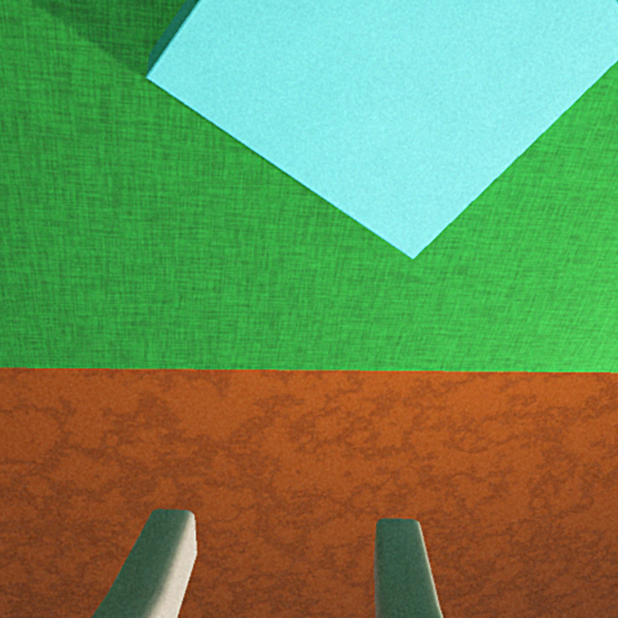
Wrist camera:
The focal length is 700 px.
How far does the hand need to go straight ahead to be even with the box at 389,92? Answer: Around 277 mm.
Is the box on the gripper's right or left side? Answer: Right.
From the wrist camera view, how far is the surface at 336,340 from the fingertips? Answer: Around 390 mm.
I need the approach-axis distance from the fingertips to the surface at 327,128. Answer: Around 277 mm.
